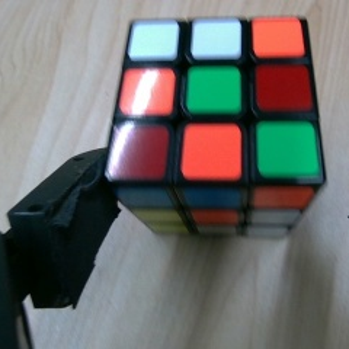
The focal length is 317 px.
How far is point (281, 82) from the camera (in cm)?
8.2
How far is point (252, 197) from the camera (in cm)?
8.5
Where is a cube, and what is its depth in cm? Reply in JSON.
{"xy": [214, 124], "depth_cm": 7.7}
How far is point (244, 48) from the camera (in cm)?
8.5
